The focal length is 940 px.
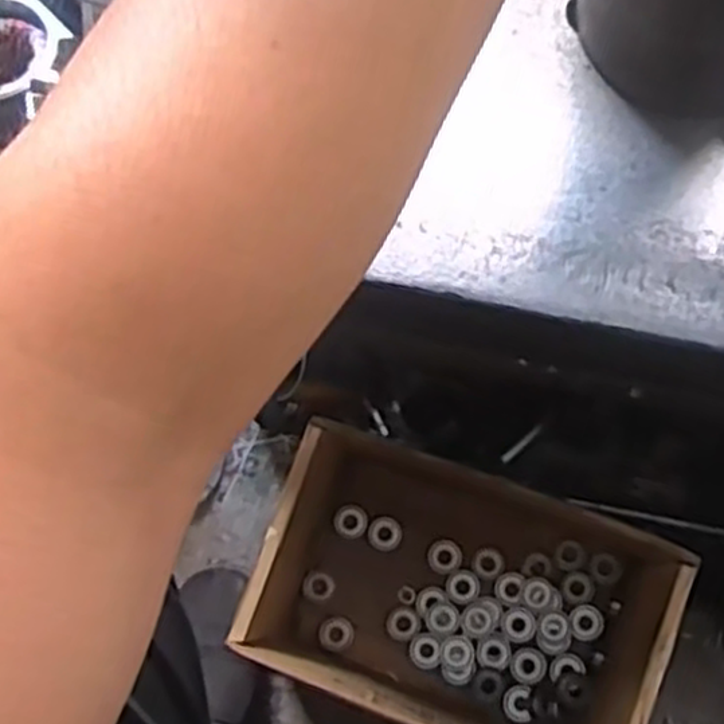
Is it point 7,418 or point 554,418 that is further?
point 554,418

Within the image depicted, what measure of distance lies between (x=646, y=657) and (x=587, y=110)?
15.58 inches

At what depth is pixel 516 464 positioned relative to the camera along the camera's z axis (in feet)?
2.929

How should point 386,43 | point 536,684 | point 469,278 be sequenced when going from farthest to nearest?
1. point 536,684
2. point 469,278
3. point 386,43

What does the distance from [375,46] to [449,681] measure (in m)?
0.724

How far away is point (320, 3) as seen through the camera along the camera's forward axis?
0.212m

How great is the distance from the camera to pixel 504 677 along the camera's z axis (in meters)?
0.830

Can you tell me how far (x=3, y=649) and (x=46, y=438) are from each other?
43 mm

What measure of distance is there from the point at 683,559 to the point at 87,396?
1.939 ft

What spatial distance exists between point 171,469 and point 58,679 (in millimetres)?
53

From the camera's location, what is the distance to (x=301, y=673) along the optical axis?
69.6 centimetres

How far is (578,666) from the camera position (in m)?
0.822

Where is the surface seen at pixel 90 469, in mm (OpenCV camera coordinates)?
(-57, 23, 201)

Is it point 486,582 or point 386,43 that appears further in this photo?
point 486,582

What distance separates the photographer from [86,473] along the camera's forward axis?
201mm

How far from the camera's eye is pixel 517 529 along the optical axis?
0.855m

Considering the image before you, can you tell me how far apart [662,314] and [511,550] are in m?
0.416

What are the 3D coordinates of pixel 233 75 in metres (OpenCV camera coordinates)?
(-0.027, -0.061, 0.204)

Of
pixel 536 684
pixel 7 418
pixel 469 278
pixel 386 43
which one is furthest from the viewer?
pixel 536 684

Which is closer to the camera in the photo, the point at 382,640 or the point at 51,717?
the point at 51,717

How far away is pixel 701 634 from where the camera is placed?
2.793ft

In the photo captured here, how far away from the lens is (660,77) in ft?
1.663

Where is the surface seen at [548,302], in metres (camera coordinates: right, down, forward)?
(0.101, -0.032, 0.506)
